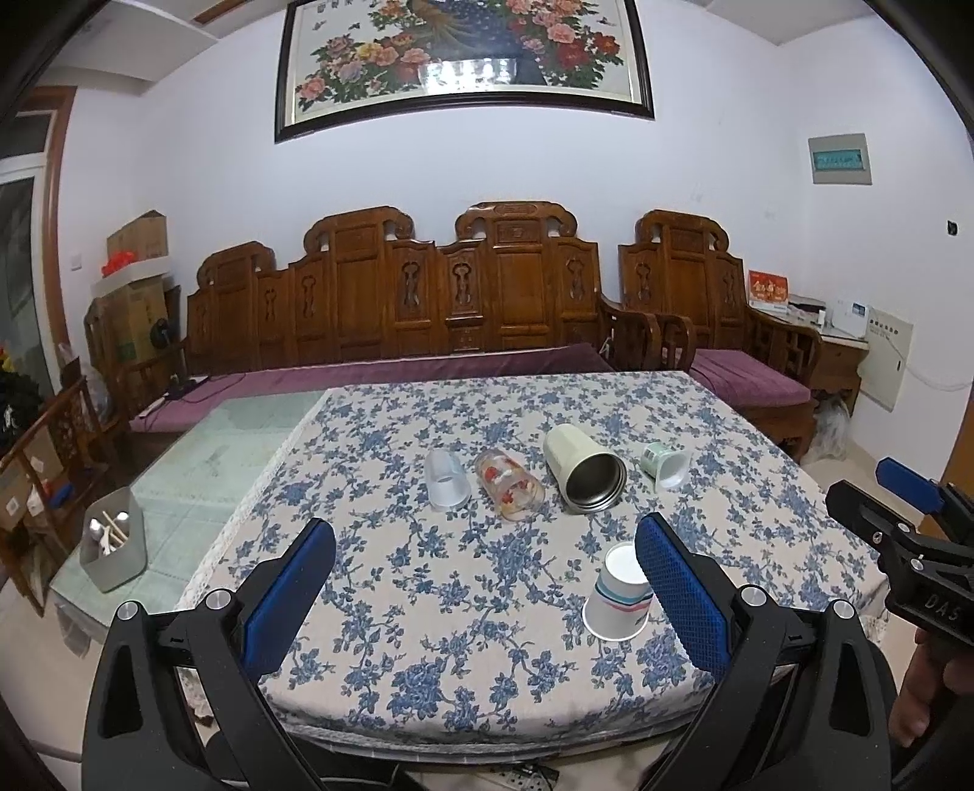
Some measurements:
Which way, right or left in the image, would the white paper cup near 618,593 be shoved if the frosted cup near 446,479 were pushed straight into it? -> right
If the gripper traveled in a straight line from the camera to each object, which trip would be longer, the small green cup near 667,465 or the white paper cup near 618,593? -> the small green cup
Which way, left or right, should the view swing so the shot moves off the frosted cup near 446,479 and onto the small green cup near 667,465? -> right
